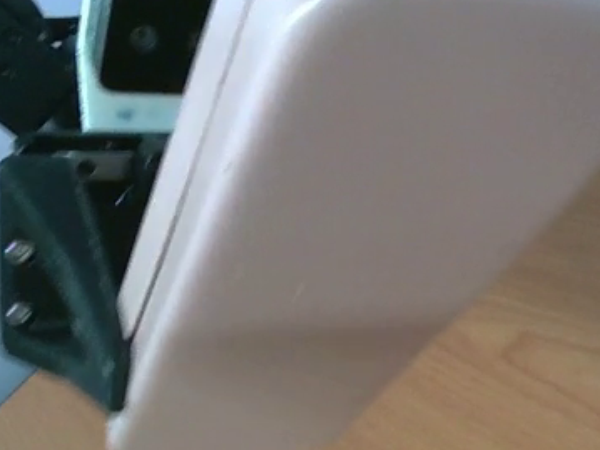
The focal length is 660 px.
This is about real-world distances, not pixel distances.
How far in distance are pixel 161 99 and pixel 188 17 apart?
0.098 feet

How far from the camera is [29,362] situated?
0.598ft

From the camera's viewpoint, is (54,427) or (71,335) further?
(54,427)

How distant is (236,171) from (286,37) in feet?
0.08

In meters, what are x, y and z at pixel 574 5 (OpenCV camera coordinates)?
(0.037, -0.030, 0.088)

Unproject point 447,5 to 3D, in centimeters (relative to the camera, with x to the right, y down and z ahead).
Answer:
(1.8, -2.7, 8.1)

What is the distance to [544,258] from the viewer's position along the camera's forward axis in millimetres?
436

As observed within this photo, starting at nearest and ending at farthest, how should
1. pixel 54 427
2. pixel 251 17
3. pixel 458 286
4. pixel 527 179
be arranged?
pixel 251 17 → pixel 527 179 → pixel 458 286 → pixel 54 427

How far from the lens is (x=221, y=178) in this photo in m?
0.10

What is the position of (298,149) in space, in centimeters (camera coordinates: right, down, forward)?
(0.0, -1.1, 9.5)

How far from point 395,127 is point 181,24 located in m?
0.12

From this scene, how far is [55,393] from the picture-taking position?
2.017 ft

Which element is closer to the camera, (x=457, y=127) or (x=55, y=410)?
(x=457, y=127)

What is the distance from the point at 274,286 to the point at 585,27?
6.6 centimetres

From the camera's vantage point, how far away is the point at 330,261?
11.8 cm

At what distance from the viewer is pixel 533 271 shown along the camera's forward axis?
43.2 cm

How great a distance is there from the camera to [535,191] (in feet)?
0.38

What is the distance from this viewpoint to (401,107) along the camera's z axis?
9.2 centimetres

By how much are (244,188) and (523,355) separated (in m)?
0.33

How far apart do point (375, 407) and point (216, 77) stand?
349mm

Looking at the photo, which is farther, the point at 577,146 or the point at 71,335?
the point at 71,335

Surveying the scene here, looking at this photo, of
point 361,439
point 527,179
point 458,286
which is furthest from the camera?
point 361,439

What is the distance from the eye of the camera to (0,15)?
0.24 metres
